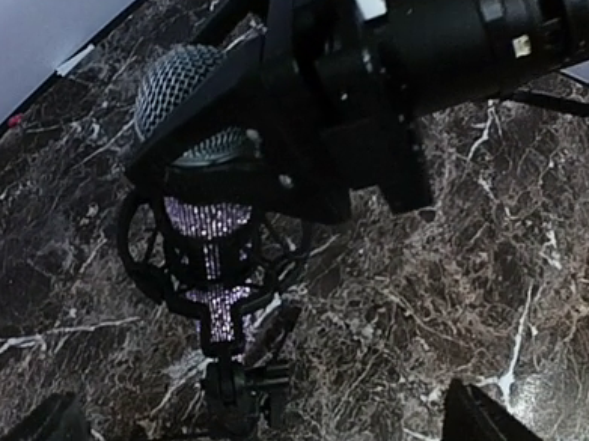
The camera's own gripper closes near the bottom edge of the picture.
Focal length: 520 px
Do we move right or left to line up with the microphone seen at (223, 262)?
left
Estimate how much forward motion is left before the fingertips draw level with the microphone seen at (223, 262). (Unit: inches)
5.1 inches
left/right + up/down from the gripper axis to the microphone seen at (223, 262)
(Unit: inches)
left: 0.6 inches, down: 2.2 inches
